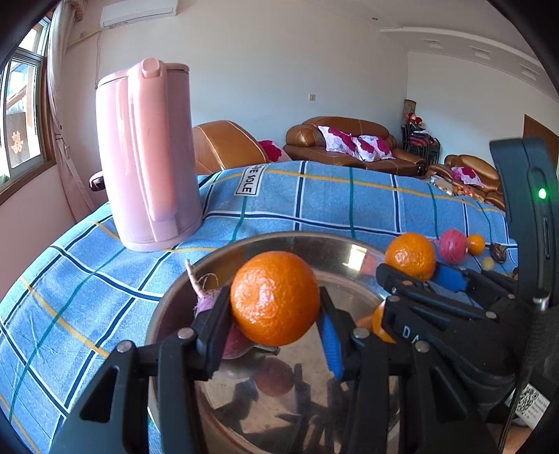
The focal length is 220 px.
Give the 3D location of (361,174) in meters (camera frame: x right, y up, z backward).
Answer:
(0.141, 0.103, -0.312)

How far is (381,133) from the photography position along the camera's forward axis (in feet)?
9.04

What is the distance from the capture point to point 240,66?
5.685ft

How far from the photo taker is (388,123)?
3.08m

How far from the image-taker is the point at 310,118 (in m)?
2.44

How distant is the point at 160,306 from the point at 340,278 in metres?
0.17

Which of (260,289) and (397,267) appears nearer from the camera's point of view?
(260,289)

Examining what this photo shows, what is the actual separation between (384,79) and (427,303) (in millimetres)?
4199

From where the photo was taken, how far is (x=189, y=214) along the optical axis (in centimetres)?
26.5

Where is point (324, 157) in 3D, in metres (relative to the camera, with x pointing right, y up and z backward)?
(0.500, 0.799, -1.956)

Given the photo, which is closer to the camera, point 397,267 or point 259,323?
point 259,323

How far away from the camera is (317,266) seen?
0.704 feet

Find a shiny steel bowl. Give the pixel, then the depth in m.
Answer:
(175, 300), 0.144 m

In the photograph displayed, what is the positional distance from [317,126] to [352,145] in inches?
18.74

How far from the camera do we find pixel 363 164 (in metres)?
2.01

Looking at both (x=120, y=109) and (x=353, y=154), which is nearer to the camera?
(x=120, y=109)

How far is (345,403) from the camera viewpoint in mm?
109

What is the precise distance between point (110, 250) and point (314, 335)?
0.903 feet
